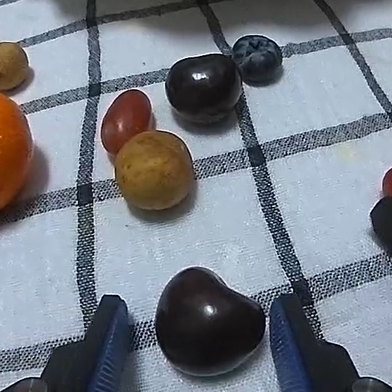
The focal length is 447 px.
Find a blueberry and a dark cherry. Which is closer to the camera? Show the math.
Blueberry: pixel (256, 58), depth ~ 17.4 cm
Dark cherry: pixel (209, 330), depth ~ 10.6 cm
Compare the depths: 10.6 < 17.4
Closer: dark cherry
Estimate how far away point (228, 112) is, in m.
0.163
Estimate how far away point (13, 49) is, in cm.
18.2
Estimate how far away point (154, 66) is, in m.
0.193
